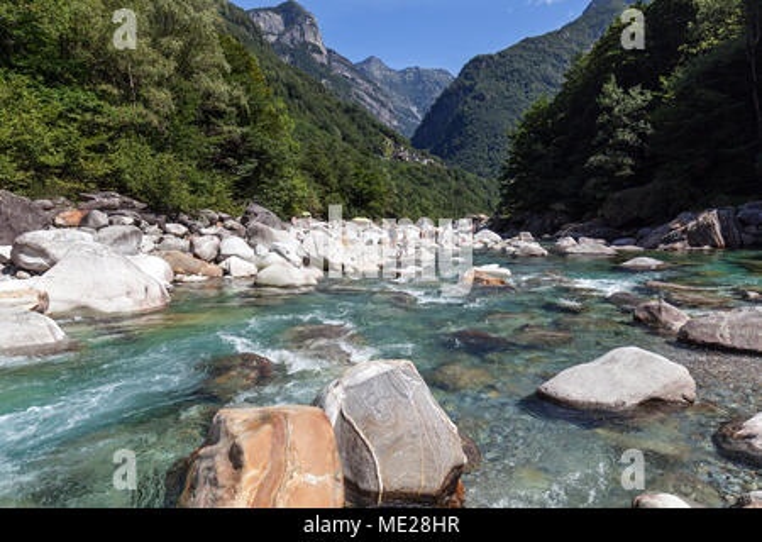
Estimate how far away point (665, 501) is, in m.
2.14
